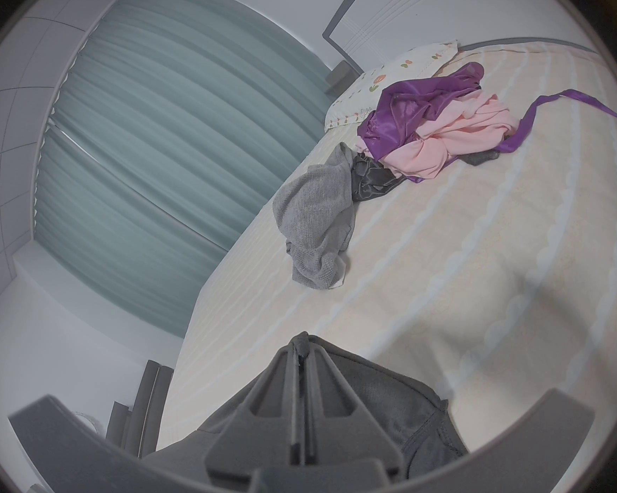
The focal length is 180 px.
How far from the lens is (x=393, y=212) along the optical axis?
270mm

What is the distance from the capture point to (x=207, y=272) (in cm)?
161.3

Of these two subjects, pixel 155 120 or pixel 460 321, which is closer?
pixel 460 321

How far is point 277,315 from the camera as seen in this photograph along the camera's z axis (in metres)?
0.34

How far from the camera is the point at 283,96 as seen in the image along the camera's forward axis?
110.5 cm

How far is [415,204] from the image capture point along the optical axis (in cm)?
24.4

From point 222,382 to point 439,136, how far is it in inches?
25.28

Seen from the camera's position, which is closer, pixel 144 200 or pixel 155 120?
pixel 155 120

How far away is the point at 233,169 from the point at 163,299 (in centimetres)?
161.0

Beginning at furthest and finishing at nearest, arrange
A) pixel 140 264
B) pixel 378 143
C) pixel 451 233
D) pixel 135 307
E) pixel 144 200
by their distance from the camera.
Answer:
1. pixel 135 307
2. pixel 140 264
3. pixel 144 200
4. pixel 378 143
5. pixel 451 233

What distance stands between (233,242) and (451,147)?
1.60 m

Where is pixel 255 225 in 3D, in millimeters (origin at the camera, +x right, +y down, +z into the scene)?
(-308, -120, 1027)

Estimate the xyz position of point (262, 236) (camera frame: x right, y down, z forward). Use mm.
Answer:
(-198, -45, 765)

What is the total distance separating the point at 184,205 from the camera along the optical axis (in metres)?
1.29

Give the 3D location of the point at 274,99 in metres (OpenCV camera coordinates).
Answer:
(-0.231, -1.070, 1.100)

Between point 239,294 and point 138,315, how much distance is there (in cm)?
226.0

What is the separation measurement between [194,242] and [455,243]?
5.711 feet

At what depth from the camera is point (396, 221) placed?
0.838 feet

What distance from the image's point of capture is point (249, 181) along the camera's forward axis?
134.6 cm

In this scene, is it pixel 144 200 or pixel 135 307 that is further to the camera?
pixel 135 307

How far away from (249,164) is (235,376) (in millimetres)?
1355

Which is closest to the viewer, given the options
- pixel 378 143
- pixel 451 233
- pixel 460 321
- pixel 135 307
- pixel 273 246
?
pixel 460 321

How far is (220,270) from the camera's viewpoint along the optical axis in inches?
43.91
